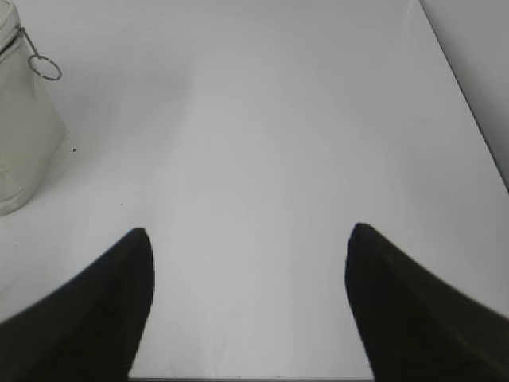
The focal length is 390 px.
Prompt: Is the bag near column 24, row 143 to the gripper's left or to its right?
Response: left

Prompt: Would a 0.1 meters advance of the TCP along its approach vector fall short of the bag near column 24, row 143?
Response: yes

